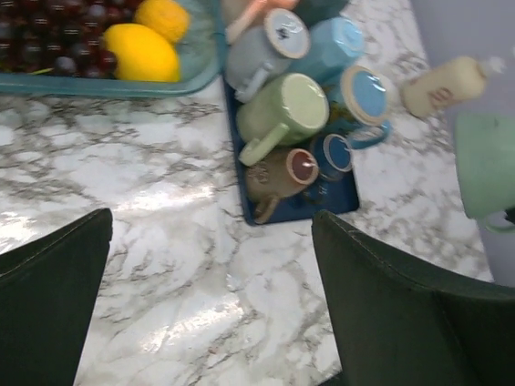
between the green mug at 287,112 and the blue mug at 355,94, the one farther from the fingertips is the blue mug.
the depth move for the blue mug at 355,94 to reach the green cup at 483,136, relative to the camera, is closer
Left/right direction to push the blue mug at 355,94 to the green cup: right.
